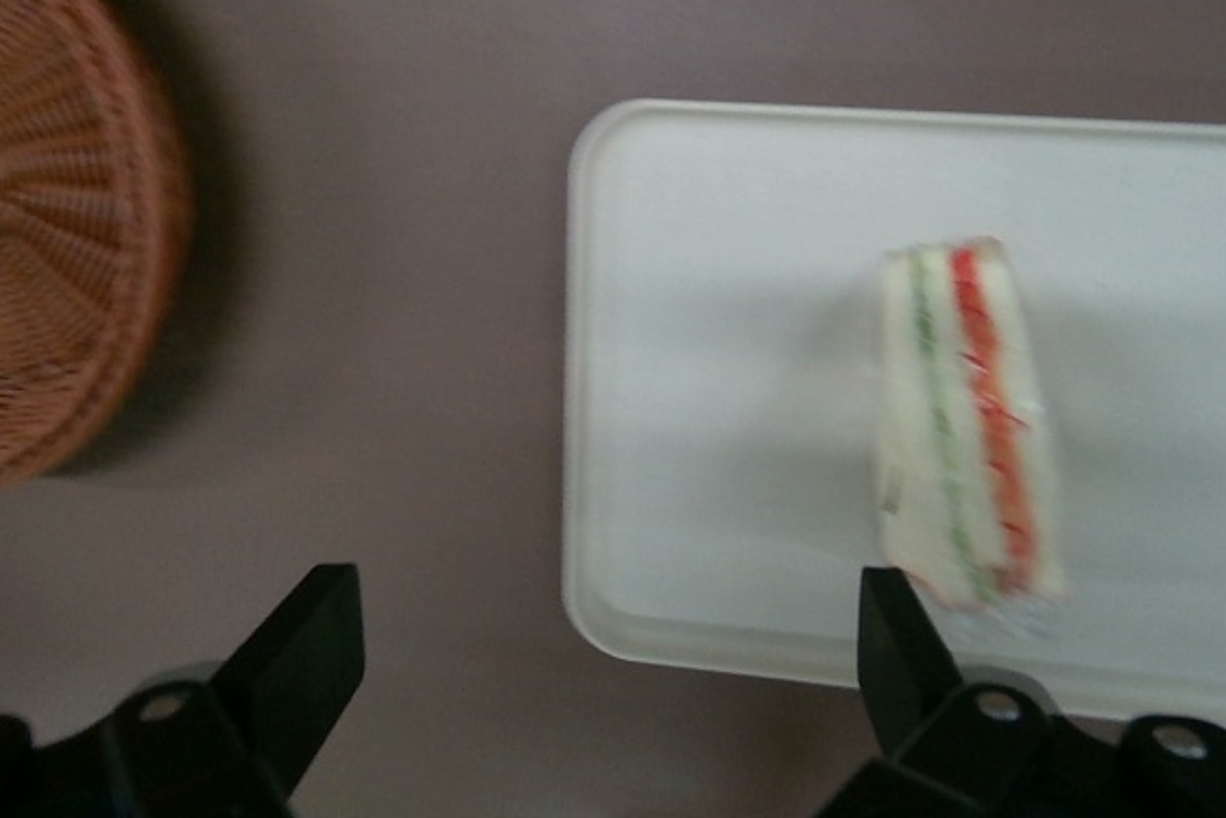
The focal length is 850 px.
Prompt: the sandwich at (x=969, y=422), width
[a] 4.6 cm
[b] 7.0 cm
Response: b

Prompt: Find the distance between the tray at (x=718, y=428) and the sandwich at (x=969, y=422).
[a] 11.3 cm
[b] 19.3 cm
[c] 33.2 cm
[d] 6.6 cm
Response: a

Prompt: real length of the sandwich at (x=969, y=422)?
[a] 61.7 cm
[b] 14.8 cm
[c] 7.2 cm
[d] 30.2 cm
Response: b

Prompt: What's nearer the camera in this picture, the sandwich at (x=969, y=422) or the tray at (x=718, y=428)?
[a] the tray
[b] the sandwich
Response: b

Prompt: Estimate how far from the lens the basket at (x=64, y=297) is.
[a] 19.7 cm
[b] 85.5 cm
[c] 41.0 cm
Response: c

